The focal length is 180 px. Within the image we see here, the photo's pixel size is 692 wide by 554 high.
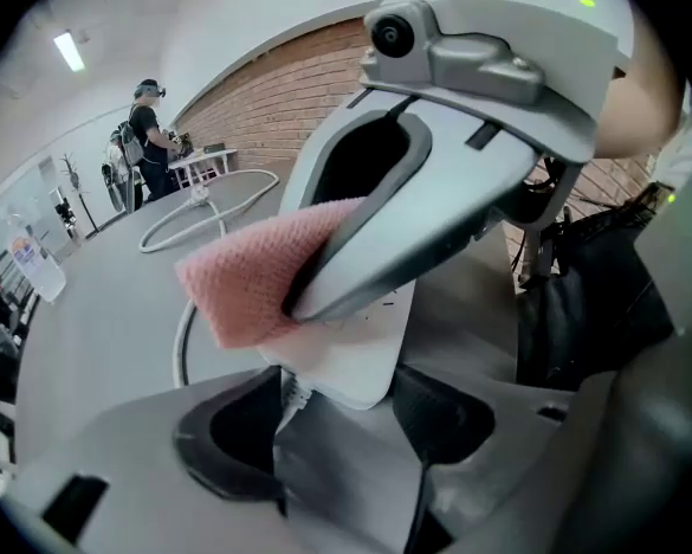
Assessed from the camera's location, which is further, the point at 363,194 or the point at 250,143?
the point at 250,143

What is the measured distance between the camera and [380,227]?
6.6 centimetres

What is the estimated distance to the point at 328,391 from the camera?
0.086 m

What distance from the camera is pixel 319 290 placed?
0.250 ft

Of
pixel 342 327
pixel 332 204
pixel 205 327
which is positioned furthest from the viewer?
pixel 205 327

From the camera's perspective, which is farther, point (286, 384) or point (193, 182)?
point (193, 182)

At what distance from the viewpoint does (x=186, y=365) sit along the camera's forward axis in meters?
0.097

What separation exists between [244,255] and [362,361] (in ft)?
0.248

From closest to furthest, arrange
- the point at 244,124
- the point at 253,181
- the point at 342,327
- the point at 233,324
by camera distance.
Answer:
the point at 233,324 < the point at 342,327 < the point at 253,181 < the point at 244,124

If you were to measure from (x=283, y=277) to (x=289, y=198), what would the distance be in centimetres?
5.3

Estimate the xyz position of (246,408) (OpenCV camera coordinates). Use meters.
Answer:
(-0.027, 0.037, 0.039)

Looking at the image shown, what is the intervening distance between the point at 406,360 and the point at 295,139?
1.308 meters

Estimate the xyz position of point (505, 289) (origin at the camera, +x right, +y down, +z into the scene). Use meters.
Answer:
(0.196, 0.015, 0.180)

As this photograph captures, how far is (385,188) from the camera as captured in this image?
0.067 m

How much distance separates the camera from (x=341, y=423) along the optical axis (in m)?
0.087

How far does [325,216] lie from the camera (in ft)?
0.250

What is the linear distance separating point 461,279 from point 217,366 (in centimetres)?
24.6

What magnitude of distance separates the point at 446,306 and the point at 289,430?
16.1 cm

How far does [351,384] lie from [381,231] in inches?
2.85

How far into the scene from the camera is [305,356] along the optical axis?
0.288 ft

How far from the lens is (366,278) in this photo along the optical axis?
67 millimetres

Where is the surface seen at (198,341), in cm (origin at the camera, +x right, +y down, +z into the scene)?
(-11.7, 5.1, 11.2)
